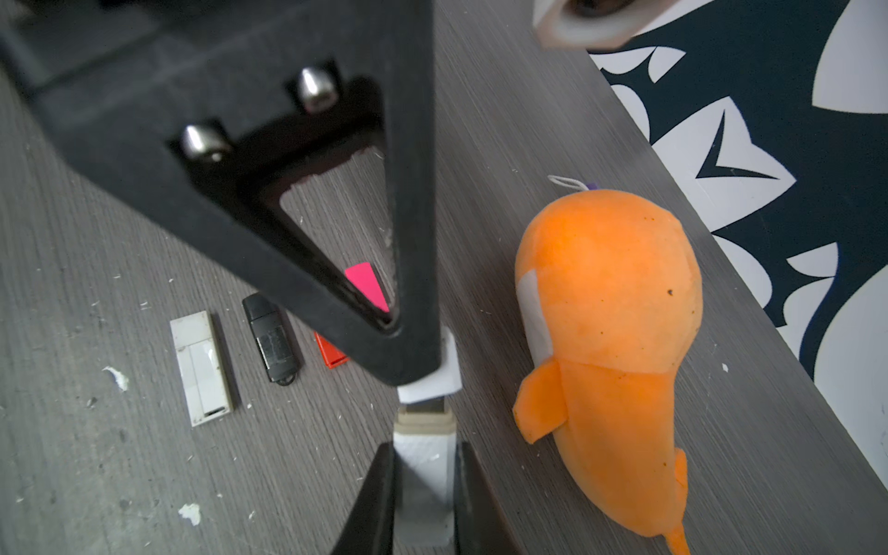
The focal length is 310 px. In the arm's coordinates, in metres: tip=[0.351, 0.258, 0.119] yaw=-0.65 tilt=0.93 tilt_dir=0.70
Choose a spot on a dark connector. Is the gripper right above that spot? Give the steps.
Dark connector: pixel (423, 407)
Spot straight below the gripper: (429, 457)
Gap right in the image ≈ -0.005 m
Gap up in the image ≈ 0.013 m
Image right, in the arm's axes = (cos(yaw), sin(yaw)) = (cos(-0.65), sin(-0.65)) = (0.796, -0.605)
Image up, in the arm's axes = (-sin(yaw), cos(yaw)) = (0.605, 0.796)
Move = gap right × image right + gap up × image up = -0.005 × (0.796, -0.605) + 0.013 × (0.605, 0.796) = (0.004, 0.013) m
Target = tip + move = (0.351, 0.258) + (0.004, 0.013) = (0.355, 0.271) m
Distance to move = √(0.004² + 0.013²) = 0.014 m
Lined up (within 0.02 m)? 0.014 < 0.02, so yes
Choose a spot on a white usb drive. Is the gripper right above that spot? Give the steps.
White usb drive: pixel (424, 439)
Spot straight below the gripper: (429, 457)
Gap right in the image ≈ -0.004 m
Gap up in the image ≈ 0.004 m
Image right, in the arm's axes = (cos(yaw), sin(yaw)) = (cos(-0.65), sin(-0.65)) = (0.796, -0.605)
Image up, in the arm's axes = (-sin(yaw), cos(yaw)) = (0.605, 0.796)
Move = gap right × image right + gap up × image up = -0.004 × (0.796, -0.605) + 0.004 × (0.605, 0.796) = (-0.001, 0.006) m
Target = tip + move = (0.351, 0.258) + (-0.001, 0.006) = (0.350, 0.264) m
Distance to move = √((-0.001)² + 0.006²) = 0.006 m
Lined up (within 0.02 m)? 0.006 < 0.02, so yes
